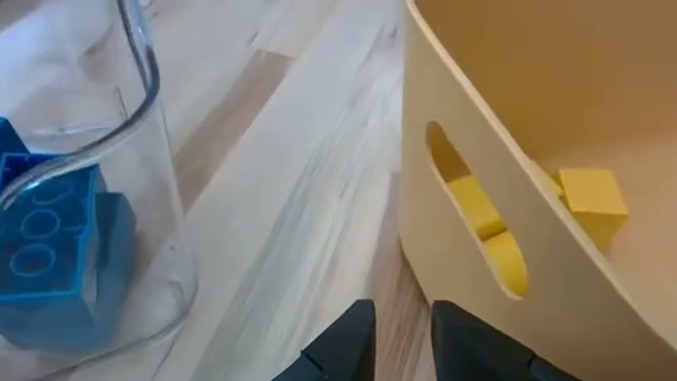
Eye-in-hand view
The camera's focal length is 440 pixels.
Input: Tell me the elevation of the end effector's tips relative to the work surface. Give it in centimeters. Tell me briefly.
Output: The drop is 6.7 centimetres.
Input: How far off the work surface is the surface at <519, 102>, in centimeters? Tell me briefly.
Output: It's 4.6 centimetres up.
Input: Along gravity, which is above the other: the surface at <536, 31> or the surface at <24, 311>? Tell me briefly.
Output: It's the surface at <536, 31>.
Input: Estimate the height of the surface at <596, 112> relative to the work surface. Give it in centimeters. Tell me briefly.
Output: Its height is 3.5 centimetres.
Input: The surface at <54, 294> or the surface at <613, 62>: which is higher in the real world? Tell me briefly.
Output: It's the surface at <613, 62>.
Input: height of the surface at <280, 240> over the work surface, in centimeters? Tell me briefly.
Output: Its height is 0.0 centimetres.
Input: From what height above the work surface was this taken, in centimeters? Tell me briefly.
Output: It's 16.6 centimetres up.
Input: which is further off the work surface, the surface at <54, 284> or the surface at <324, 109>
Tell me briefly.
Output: The surface at <54, 284> is higher.
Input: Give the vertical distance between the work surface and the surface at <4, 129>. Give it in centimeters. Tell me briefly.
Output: It's 2.1 centimetres up.
